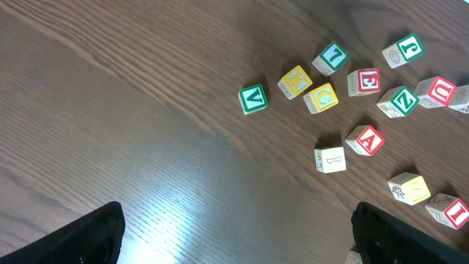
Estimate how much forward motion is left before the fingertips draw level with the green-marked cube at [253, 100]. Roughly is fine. 22 cm in the pointing direction.
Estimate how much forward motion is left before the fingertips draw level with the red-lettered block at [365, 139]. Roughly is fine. 20 cm in the pointing direction.
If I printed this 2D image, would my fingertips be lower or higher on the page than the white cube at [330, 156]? In the 2D image, the fingertips appear lower than the white cube at [330, 156].
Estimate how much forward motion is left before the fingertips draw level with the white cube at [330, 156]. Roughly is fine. 19 cm in the pointing direction.
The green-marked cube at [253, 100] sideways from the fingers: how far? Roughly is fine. 2 cm to the right, roughly.
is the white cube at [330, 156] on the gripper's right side yep
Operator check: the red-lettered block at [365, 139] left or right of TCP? Right!
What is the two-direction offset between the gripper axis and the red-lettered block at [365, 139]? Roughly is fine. You'd move 17 cm to the right and 7 cm down.
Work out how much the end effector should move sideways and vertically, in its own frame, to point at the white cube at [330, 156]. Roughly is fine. Aligning the claw with the white cube at [330, 156] in the end effector's frame takes 12 cm to the right and 9 cm down.
